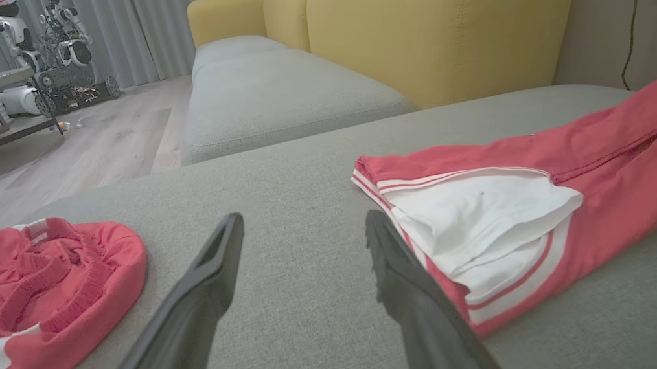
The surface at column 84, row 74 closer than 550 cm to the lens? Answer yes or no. Yes.
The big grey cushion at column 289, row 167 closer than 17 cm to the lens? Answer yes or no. No.
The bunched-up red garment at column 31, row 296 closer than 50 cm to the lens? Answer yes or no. Yes.
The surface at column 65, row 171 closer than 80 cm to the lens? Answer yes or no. No.
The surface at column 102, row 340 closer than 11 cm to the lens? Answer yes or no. No.
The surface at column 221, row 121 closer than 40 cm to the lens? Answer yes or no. No.
